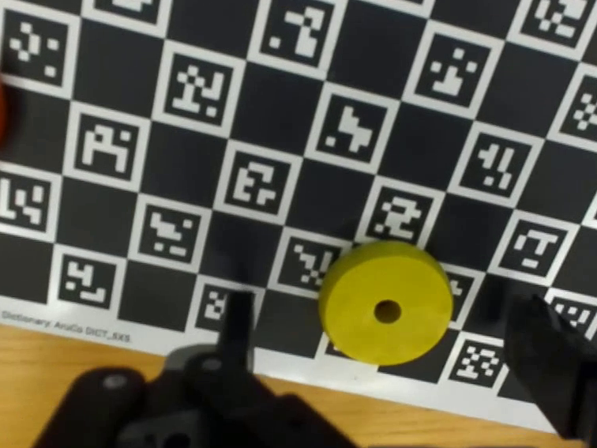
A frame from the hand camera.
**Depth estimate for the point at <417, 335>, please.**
16.3cm

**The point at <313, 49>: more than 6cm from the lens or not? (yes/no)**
Yes

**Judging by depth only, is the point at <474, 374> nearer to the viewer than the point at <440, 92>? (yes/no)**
No

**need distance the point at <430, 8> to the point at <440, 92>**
2.0cm

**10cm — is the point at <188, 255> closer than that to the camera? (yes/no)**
No

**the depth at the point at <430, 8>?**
14.1cm

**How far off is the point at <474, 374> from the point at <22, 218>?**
14.0cm

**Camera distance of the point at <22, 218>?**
15.3cm

